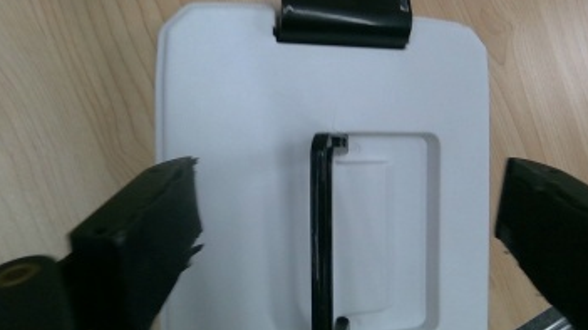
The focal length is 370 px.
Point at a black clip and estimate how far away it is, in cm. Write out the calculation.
Pixel: (344, 7)
Edge pixels: (281, 3), (411, 16)
Span in the image = sqrt((411 - 281)^2 + (16 - 3)^2) = 131 px
Actual span ≈ 6.4 cm
Distance = focal length * actual span / span in the image = 370 * 6.4 / 131 = 18.1 cm
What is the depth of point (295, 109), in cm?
17.8
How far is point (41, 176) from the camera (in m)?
0.18
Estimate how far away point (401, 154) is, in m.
0.20
